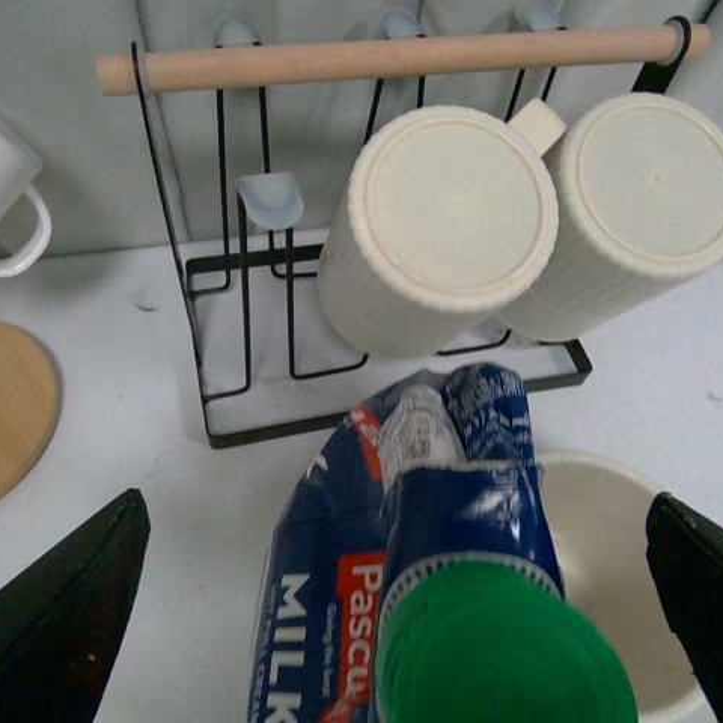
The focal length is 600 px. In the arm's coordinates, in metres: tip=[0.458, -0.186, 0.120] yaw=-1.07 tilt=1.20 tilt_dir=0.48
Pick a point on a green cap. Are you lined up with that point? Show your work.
Green cap: at (505, 663)
Where the gripper would land if lowered straight down: (384, 497)
Error right in the picture: about 0.011 m
Error up in the picture: about -0.029 m
Picture right, in the arm's axes = (cos(yaw), sin(yaw)) = (cos(-1.07), sin(-1.07)) = (0.480, -0.877)
Picture up, in the arm's axes = (-sin(yaw), cos(yaw)) = (0.877, 0.480)
Move = error right * picture right + error up * picture up = 0.011 * (0.480, -0.877) + (-0.029) * (0.877, 0.480) = (-0.020, -0.024) m
Goal = tip + move = (0.458, -0.186) + (-0.020, -0.024) = (0.438, -0.210) m
Length of the move = sqrt((-0.020)^2 + (-0.024)^2) = 0.031 m
Lined up (within 0.02 m)? 0.031 >= 0.02, so no
